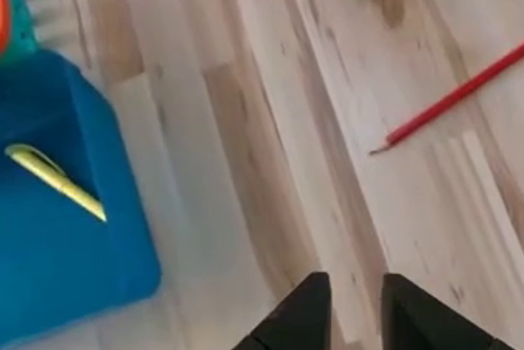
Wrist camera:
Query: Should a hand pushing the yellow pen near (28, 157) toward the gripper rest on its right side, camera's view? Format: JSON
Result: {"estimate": "no"}
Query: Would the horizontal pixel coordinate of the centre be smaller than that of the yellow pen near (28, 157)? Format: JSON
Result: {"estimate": "no"}
